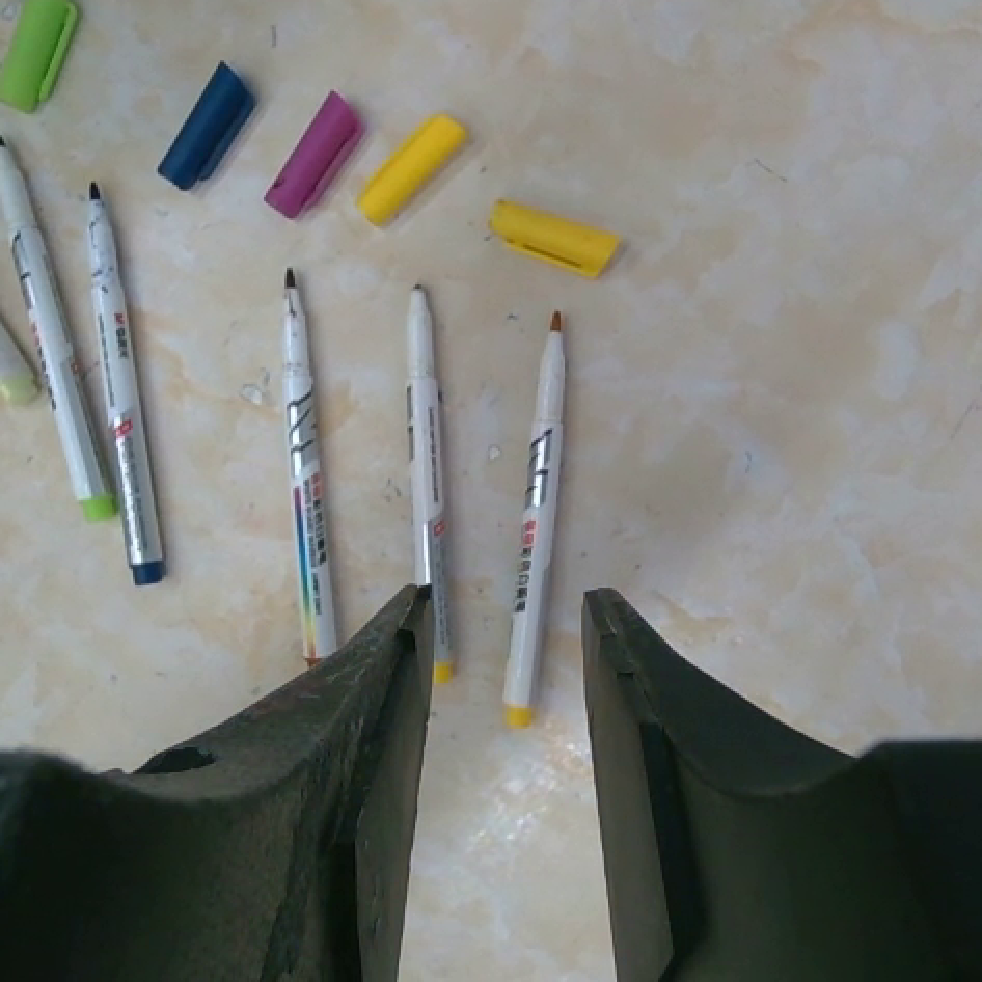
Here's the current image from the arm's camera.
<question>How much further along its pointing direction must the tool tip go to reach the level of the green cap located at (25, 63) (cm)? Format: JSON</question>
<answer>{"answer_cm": 19.8}</answer>
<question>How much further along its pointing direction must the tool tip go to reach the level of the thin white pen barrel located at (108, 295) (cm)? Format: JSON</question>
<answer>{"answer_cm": 14.1}</answer>
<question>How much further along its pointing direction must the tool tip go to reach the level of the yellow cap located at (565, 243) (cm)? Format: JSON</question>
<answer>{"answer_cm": 14.5}</answer>
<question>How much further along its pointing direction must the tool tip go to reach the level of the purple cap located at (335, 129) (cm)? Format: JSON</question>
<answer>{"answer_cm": 17.6}</answer>
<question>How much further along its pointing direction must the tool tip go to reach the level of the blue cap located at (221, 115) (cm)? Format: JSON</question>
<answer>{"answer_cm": 18.2}</answer>
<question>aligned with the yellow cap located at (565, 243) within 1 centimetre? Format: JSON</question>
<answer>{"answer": false}</answer>
